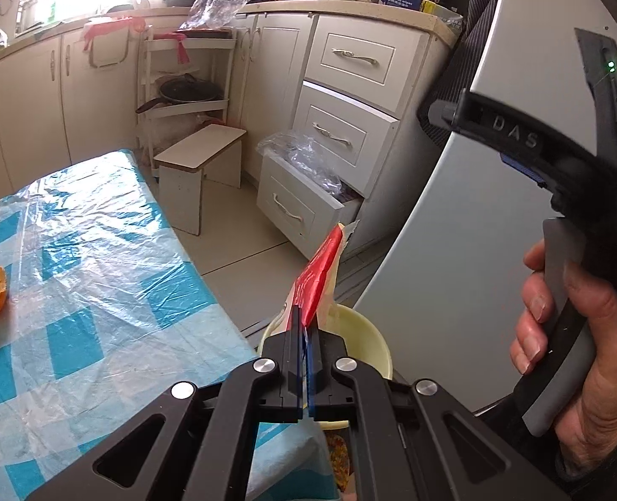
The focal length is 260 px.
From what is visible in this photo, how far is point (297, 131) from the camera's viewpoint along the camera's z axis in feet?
2.341

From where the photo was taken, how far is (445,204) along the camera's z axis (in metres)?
0.358

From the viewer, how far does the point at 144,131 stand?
33.88 inches

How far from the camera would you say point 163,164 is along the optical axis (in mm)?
662

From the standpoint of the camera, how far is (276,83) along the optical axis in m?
0.724

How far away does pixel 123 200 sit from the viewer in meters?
0.265

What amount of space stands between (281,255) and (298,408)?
80.1cm

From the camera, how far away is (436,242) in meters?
0.392

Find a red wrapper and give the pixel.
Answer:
(319, 277)

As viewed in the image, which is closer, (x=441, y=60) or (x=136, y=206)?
(x=136, y=206)

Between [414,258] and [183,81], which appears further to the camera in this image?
[183,81]

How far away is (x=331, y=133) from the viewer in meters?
0.646

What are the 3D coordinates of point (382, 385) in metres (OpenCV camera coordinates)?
(0.023, 0.041, 0.069)

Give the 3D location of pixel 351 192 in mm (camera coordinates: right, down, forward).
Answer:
(116, -154, 677)

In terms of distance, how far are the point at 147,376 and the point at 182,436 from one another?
0.441 ft

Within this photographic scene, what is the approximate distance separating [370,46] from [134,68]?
0.969 m

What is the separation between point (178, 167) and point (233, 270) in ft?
1.150

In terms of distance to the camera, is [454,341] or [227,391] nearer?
[227,391]

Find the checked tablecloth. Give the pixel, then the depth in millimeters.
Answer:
[101, 268], 195 millimeters
